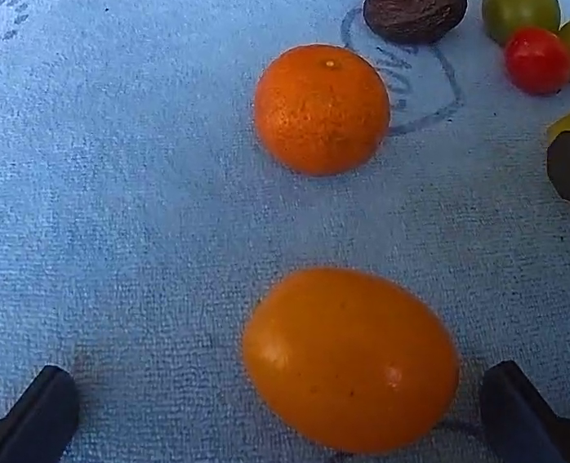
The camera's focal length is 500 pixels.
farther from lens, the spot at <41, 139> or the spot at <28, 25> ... the spot at <28, 25>
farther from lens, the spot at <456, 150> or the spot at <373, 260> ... the spot at <456, 150>
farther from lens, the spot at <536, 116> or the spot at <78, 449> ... the spot at <536, 116>
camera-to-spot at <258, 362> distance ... 0.09 m
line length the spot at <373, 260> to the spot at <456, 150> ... 0.05 m
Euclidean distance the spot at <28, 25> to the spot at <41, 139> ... 0.09 m
